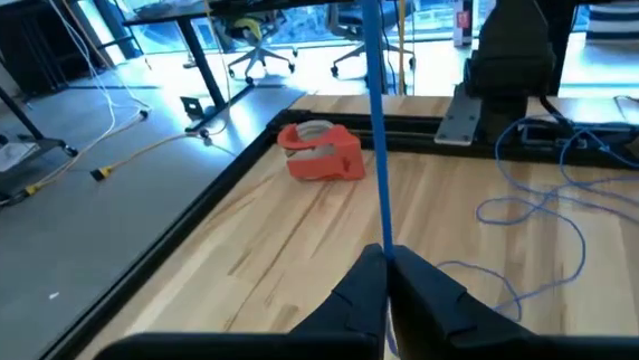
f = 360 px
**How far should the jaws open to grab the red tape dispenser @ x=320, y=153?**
11.1 cm

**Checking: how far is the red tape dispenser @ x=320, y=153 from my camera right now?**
48.7 cm

